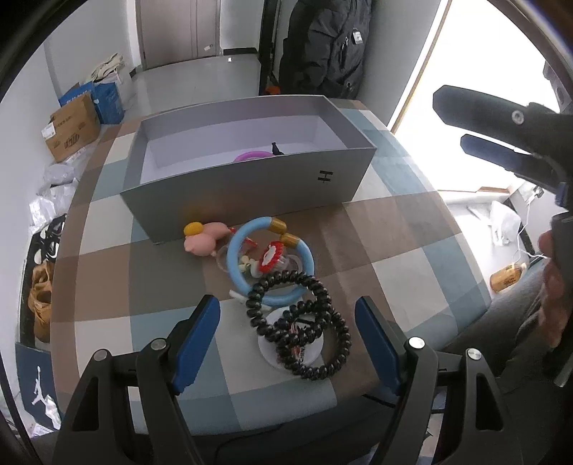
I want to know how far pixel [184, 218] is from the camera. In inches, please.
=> 6
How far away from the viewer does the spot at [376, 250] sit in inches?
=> 7
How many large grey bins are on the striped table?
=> There is one large grey bin on the table.
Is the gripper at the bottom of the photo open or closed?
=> Open
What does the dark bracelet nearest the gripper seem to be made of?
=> Small dark beads
